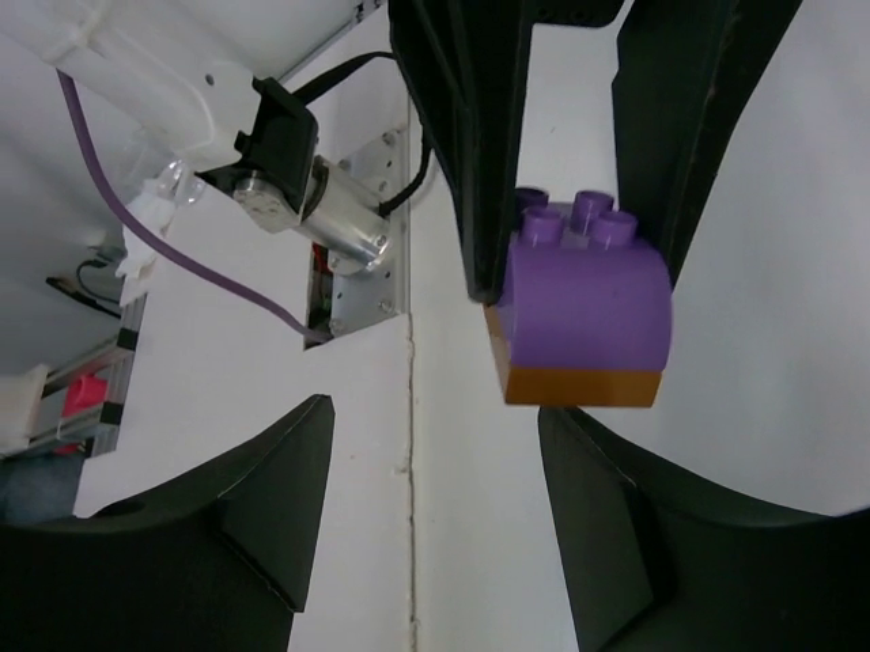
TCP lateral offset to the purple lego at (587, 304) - Right: 3.0 cm.
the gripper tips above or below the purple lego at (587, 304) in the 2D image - Below.
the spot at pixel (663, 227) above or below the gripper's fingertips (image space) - Above.
